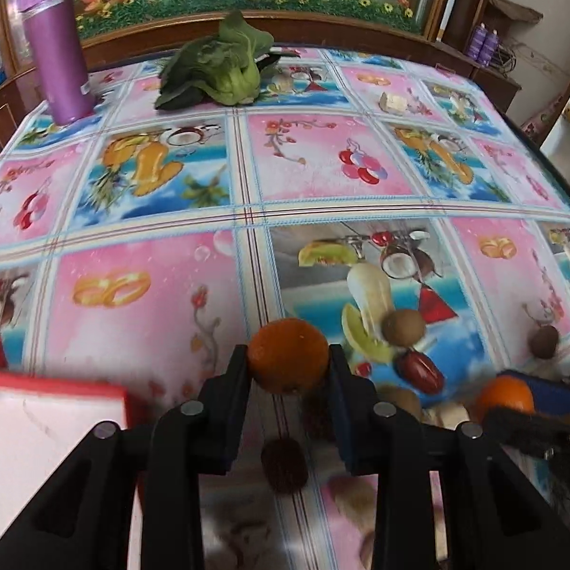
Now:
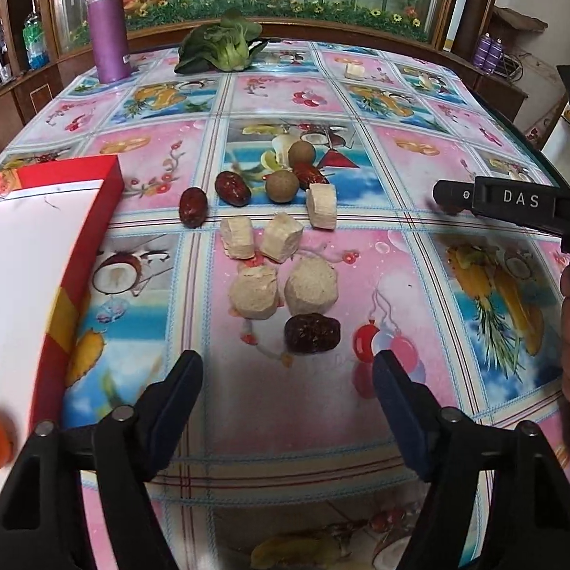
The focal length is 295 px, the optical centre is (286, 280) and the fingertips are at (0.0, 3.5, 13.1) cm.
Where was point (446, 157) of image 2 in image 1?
[522, 255]
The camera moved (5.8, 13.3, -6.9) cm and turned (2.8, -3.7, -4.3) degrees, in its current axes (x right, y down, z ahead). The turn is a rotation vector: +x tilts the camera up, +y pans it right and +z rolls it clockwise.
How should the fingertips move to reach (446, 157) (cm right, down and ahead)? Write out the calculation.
In image 1: (522, 255)
Lens distortion: too large to triangulate
Depth by eye ≈ 25.8 cm
Right of the camera ≈ 16.9 cm
Down from the camera ≈ -13.0 cm
Offset = (right, down, depth) − fingertips = (16.9, -13.0, 25.8) − (0.0, 3.5, 13.1) = (16.9, -16.5, 12.7) cm
Between the fingers? no
